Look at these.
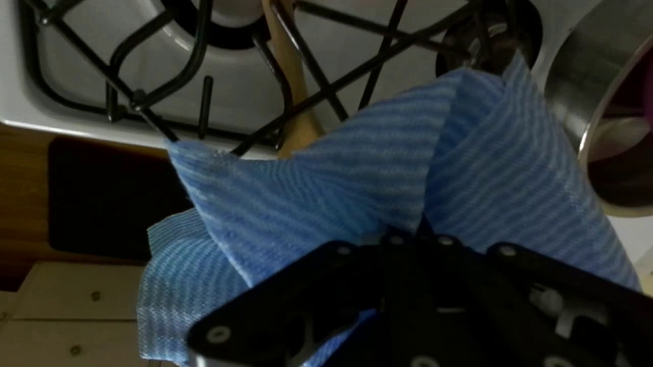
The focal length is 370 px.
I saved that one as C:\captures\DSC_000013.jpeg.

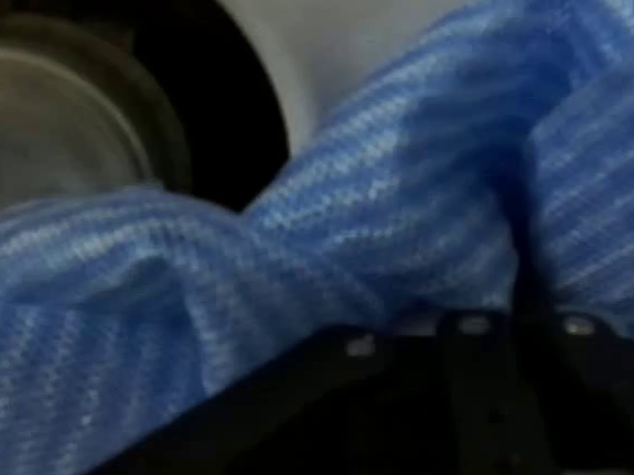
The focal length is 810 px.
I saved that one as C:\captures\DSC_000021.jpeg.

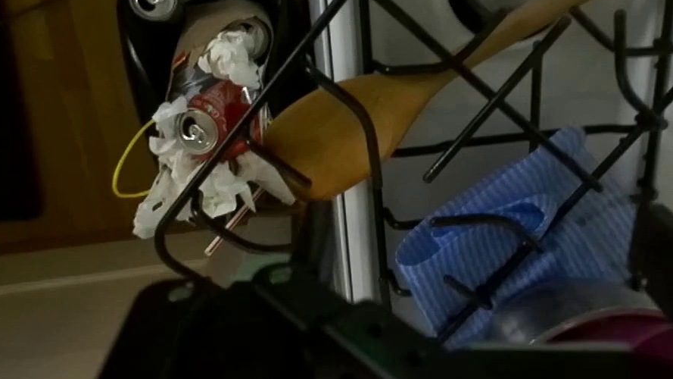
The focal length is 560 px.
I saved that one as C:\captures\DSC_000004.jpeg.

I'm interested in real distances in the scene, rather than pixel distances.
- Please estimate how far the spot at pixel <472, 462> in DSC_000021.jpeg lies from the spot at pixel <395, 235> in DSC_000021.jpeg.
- That's roughly 4.7 cm.
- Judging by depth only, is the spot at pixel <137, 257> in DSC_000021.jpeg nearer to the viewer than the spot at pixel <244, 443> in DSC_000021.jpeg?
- no
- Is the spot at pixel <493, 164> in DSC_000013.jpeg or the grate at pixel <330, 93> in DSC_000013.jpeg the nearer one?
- That would be the spot at pixel <493, 164> in DSC_000013.jpeg.
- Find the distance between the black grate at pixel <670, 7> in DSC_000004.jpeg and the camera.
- The camera is 38.3 cm from the black grate at pixel <670, 7> in DSC_000004.jpeg.
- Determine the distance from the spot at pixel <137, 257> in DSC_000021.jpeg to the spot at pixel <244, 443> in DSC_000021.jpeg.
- Just about 4.4 cm.
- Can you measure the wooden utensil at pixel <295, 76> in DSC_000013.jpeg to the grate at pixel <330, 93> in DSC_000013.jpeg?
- About 4.8 cm apart.
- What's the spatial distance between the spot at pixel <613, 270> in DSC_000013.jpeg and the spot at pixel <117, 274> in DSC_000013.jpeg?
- Approximately 186.9 cm.
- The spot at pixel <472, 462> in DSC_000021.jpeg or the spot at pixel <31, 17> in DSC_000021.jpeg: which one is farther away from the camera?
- The spot at pixel <31, 17> in DSC_000021.jpeg is further.
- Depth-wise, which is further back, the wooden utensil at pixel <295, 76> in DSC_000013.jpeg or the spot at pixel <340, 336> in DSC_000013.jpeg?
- Farther: the wooden utensil at pixel <295, 76> in DSC_000013.jpeg
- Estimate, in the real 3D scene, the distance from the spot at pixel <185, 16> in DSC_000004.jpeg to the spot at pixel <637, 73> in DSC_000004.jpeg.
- ~55.9 cm
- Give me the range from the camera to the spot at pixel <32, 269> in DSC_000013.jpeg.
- Estimated at 153.3 cm.
